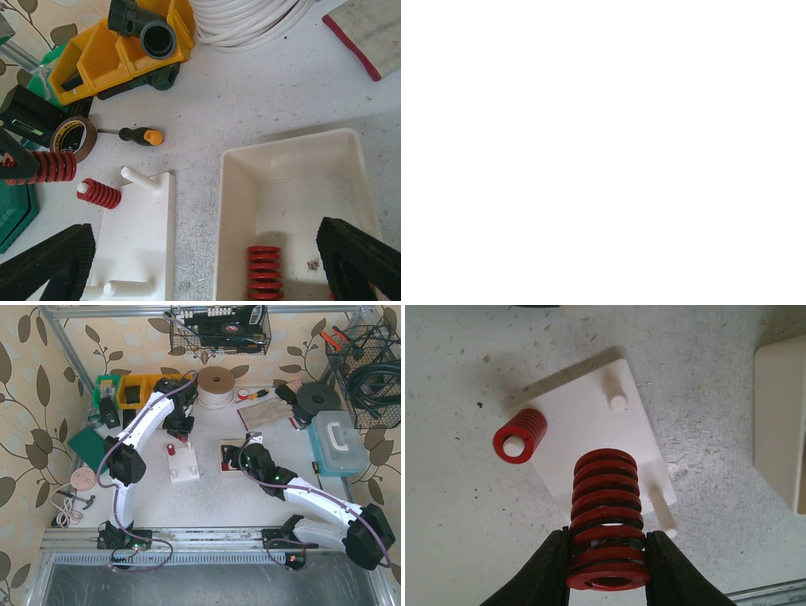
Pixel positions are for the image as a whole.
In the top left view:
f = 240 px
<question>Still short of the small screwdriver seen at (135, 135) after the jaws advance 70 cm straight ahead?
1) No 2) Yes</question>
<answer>1</answer>
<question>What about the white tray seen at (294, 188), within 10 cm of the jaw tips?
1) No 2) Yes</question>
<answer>1</answer>
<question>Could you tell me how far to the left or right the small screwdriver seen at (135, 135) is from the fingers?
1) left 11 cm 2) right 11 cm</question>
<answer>1</answer>
